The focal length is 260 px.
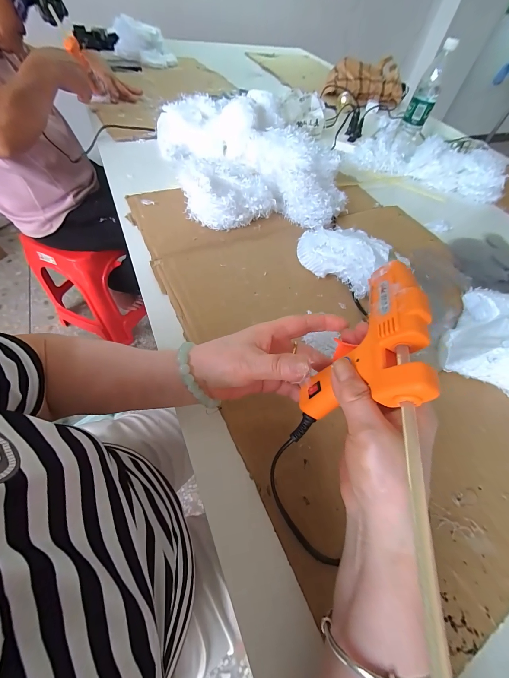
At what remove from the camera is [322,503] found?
0.842 feet

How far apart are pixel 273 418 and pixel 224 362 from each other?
116 millimetres

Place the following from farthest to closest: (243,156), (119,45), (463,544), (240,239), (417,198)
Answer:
(119,45) > (417,198) > (243,156) > (240,239) > (463,544)

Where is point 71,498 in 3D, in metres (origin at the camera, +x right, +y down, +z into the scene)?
(-0.122, 0.106, 0.175)

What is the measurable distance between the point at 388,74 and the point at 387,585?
5.261 feet

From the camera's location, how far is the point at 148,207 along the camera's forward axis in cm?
48.9

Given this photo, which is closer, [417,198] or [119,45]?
[417,198]

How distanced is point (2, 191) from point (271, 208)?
30.08 inches

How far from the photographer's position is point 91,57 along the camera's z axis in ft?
2.420

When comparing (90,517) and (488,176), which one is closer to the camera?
(90,517)

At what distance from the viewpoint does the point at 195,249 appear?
440mm

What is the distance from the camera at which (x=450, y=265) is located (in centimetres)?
49.8

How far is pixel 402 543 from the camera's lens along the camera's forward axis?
5.96 inches

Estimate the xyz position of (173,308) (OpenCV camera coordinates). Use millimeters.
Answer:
(-113, -42, 370)

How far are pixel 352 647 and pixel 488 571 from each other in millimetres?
188

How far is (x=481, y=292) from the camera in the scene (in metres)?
0.375

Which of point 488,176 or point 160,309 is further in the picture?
point 488,176

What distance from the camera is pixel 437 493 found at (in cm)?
27.3

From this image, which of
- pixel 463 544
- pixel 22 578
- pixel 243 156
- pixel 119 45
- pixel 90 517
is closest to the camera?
pixel 22 578

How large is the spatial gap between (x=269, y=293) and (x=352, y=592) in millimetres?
340

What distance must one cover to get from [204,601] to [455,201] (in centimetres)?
99.7

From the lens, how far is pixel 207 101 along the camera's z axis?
0.657 meters

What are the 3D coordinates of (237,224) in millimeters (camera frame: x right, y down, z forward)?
(-31, -209, 479)
